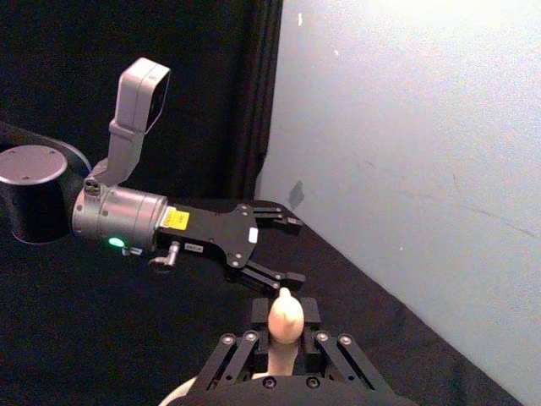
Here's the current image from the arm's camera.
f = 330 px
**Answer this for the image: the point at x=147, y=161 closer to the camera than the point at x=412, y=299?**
No

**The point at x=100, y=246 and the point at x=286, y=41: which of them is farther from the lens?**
point at x=286, y=41

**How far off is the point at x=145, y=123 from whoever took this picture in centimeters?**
24.3

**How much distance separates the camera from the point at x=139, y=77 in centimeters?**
22.5

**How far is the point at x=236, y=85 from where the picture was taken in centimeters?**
92.5

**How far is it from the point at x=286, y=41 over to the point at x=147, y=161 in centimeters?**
48.4

